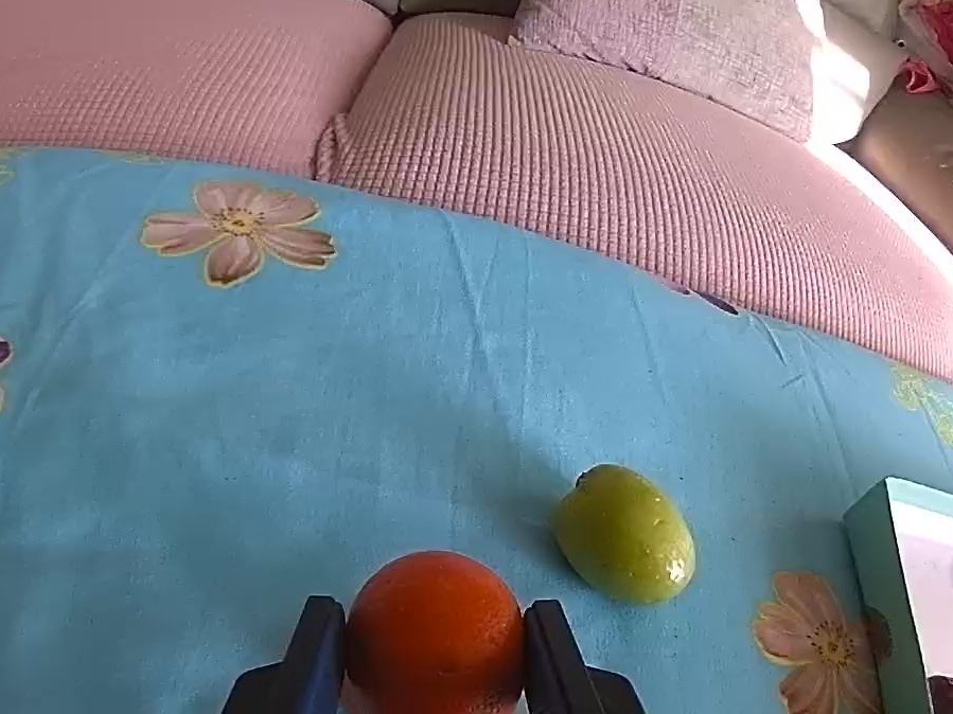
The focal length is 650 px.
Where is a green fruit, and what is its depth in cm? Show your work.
Location: (623, 536)
Opposite edges: (590, 584), (664, 492)
Apparent size = √((664 - 590)² + (584 - 492)²) = 118 px
True size ≈ 3.8 cm
Distance = focal length × true size / apparent size = 650 × 3.8 / 118 = 20.9 cm
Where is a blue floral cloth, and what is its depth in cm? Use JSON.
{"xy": [17, 449], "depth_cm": 18.8}
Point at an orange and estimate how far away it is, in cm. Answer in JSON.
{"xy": [435, 622], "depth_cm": 11.1}
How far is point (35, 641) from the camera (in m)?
0.155
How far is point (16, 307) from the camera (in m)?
0.222
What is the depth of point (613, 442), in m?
0.257
